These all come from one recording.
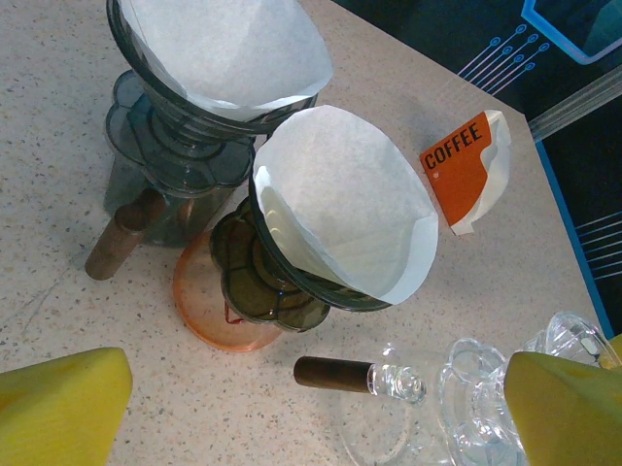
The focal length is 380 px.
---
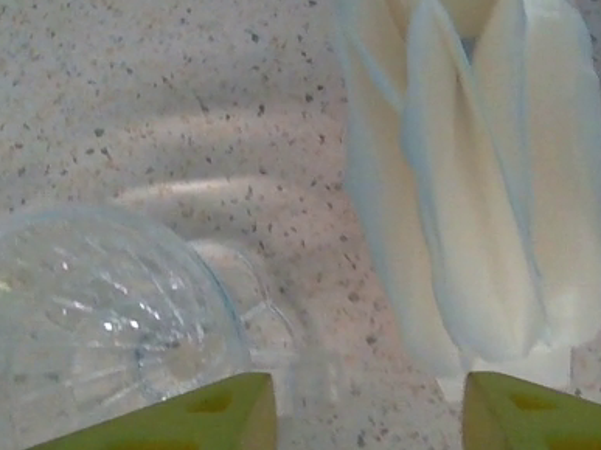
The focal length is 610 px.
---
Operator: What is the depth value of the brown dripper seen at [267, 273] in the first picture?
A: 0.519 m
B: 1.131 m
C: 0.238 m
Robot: C: 0.238 m
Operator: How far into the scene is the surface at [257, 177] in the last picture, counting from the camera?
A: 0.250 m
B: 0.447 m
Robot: A: 0.250 m
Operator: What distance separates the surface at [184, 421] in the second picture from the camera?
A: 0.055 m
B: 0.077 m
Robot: B: 0.077 m
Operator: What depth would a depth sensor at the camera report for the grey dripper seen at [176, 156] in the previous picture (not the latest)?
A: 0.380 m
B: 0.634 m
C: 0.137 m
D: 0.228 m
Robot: D: 0.228 m
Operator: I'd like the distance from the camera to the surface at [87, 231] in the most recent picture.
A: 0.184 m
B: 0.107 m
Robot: A: 0.184 m
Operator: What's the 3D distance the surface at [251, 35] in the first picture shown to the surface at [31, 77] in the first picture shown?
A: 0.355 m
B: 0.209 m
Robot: B: 0.209 m
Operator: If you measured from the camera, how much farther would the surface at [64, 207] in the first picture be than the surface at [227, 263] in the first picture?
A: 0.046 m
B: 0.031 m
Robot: A: 0.046 m
